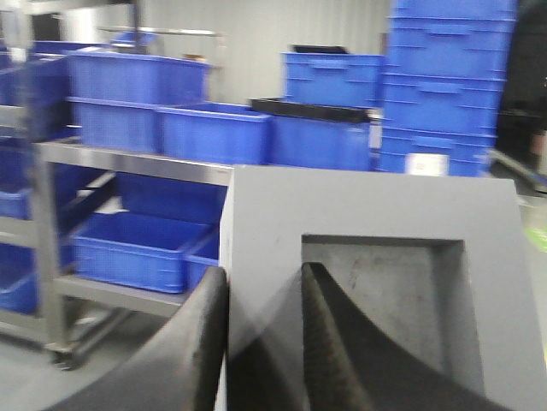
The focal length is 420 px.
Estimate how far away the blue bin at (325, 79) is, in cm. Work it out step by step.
True size ≈ 27.4 cm
Opposite edges: (285, 78), (379, 81)
Apparent size = √((379 - 285)² + (81 - 78)²) = 94 px
Depth = focal length · true size / apparent size = 420 · 27.4 / 94 = 122.4 cm
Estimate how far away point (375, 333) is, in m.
0.082
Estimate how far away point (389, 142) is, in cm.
120.4
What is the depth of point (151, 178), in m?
1.781
